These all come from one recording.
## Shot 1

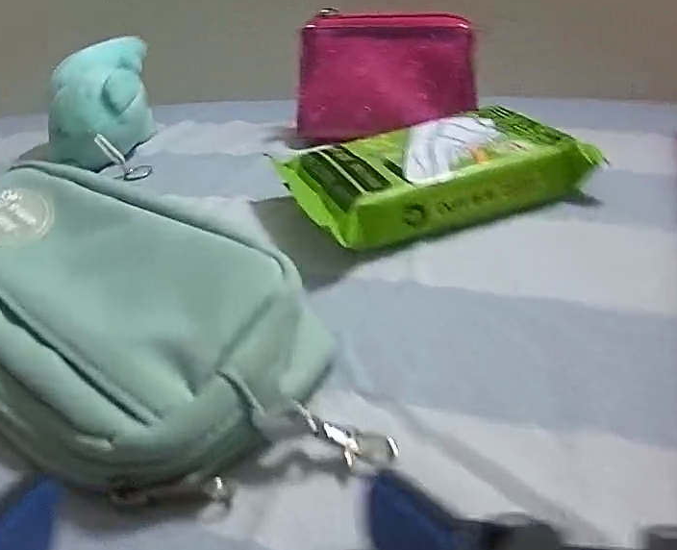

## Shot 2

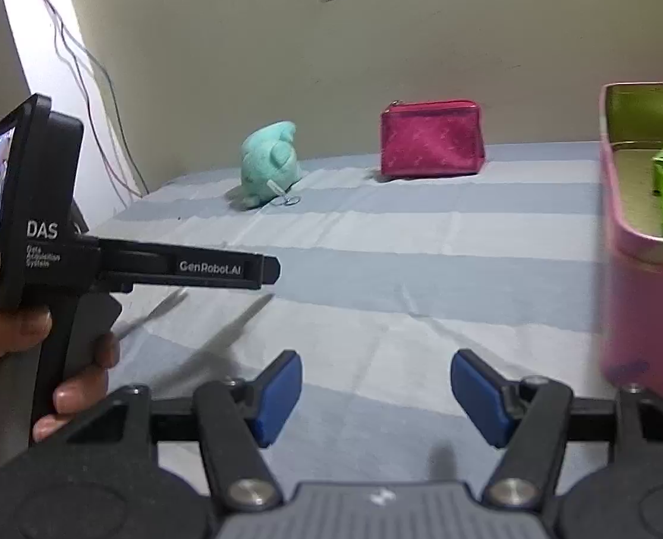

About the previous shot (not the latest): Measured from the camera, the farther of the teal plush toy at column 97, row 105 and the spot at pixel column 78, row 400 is the teal plush toy at column 97, row 105.
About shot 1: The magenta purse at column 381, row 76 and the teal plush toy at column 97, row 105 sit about 0.167 m from each other.
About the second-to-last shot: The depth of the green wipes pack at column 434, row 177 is 0.282 m.
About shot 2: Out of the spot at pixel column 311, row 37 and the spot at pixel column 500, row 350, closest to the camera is the spot at pixel column 500, row 350.
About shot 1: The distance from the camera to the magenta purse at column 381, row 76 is 0.386 m.
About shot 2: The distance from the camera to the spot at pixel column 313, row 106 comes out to 0.562 m.
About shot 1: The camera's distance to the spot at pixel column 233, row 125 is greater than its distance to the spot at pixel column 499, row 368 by 0.257 m.
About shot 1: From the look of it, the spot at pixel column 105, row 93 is 0.403 m from the camera.
